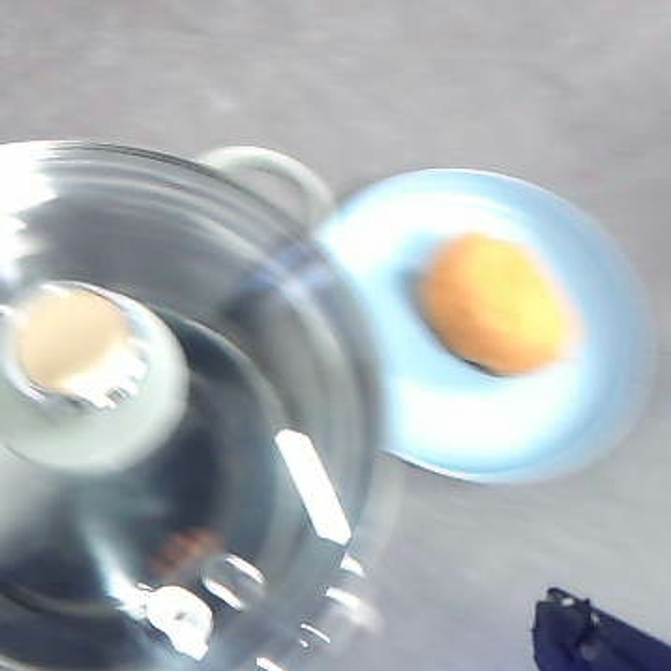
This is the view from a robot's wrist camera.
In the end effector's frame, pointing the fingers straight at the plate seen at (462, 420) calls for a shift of 0.12 m right and 0.08 m down.
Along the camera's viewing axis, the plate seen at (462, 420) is 0.49 m out.
